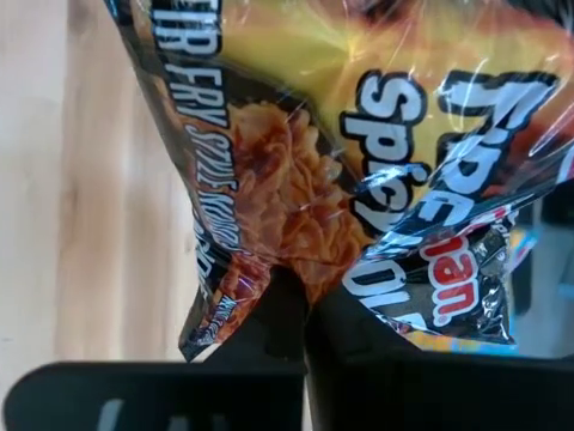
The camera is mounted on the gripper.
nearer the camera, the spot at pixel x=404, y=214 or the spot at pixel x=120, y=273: the spot at pixel x=404, y=214
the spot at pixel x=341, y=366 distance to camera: 64 mm
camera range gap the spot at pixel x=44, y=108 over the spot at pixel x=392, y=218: 157 mm
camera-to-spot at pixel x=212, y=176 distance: 88 mm
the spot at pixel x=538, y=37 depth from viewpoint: 70 mm
